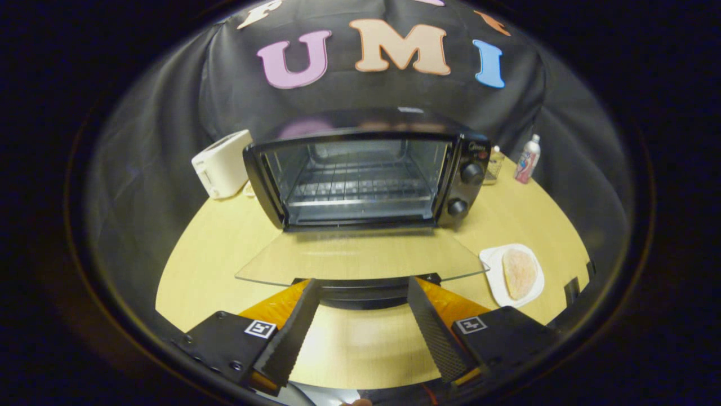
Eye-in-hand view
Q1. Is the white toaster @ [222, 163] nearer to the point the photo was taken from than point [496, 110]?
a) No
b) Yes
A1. b)

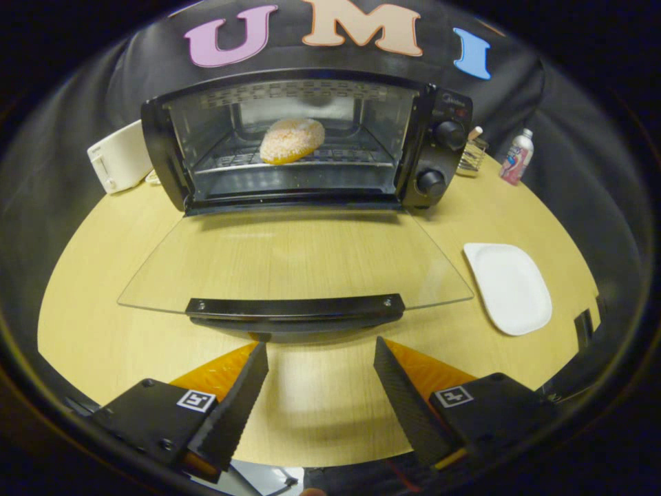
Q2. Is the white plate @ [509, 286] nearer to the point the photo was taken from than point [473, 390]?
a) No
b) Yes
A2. a)

